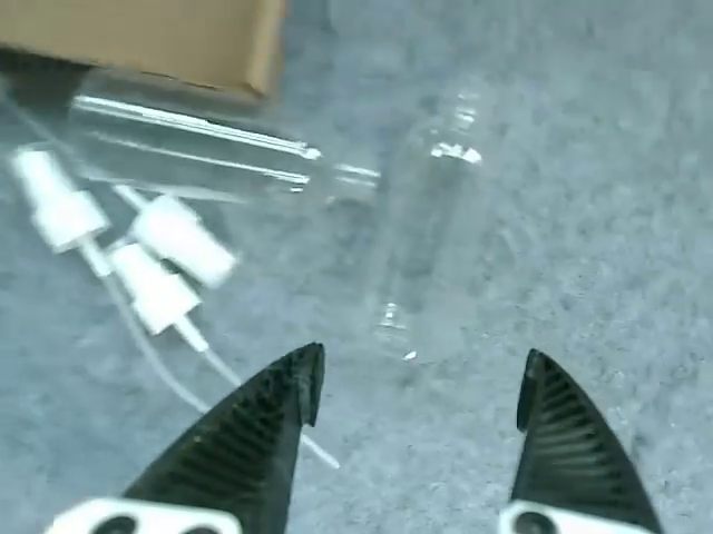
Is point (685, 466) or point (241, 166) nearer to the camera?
point (241, 166)

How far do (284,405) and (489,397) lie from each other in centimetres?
16.6

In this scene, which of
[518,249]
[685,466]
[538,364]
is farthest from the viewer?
[685,466]

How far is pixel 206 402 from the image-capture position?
0.236 metres

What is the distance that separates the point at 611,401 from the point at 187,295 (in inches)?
8.23

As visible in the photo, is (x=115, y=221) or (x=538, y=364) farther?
(x=115, y=221)

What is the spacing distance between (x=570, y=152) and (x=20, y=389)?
0.271 m

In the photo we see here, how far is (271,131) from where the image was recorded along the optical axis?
21.4cm

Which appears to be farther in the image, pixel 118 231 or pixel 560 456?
pixel 118 231

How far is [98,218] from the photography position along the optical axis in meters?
0.212

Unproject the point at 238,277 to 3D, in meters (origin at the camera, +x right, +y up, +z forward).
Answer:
(-0.058, -0.005, 0.226)

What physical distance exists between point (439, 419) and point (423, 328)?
1.89 inches

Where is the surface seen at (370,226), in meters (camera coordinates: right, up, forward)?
(0.001, 0.018, 0.225)

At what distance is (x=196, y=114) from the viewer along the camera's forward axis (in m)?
0.211

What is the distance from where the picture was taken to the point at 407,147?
0.220 meters

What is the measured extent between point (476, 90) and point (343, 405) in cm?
15.6

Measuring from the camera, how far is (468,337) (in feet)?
0.783

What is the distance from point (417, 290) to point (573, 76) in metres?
0.116

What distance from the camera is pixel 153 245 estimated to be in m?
0.207

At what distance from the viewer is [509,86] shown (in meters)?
0.218

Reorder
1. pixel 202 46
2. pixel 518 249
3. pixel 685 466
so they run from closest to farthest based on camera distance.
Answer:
pixel 202 46
pixel 518 249
pixel 685 466

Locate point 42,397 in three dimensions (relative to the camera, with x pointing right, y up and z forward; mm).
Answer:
(-149, -60, 230)

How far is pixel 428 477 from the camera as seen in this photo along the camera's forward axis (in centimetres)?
25.3
